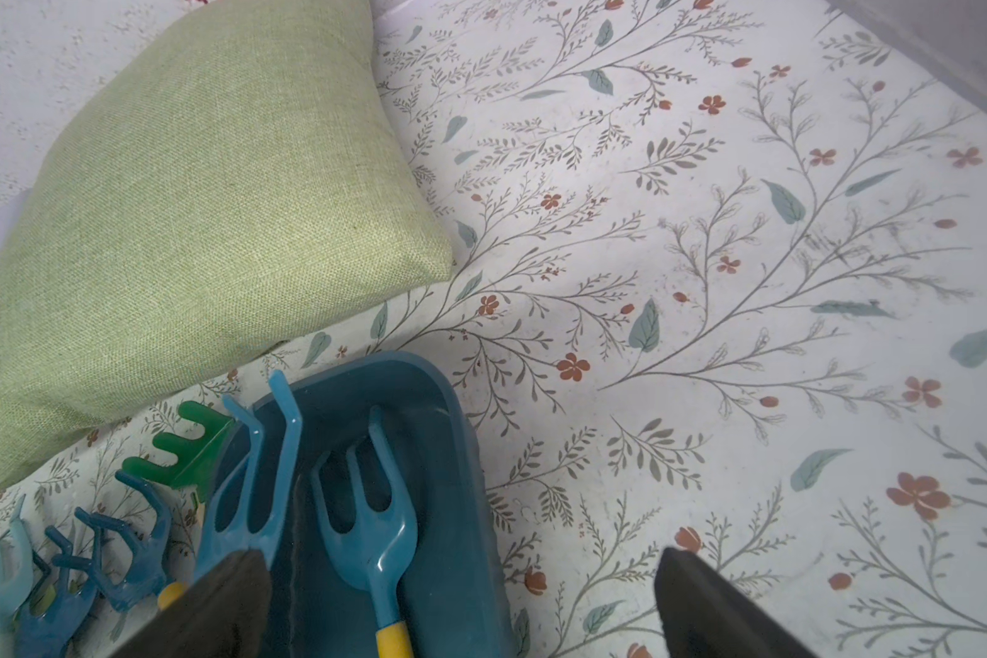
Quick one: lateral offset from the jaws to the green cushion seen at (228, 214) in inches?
5.8in to the left.
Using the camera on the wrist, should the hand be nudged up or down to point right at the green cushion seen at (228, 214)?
Up.
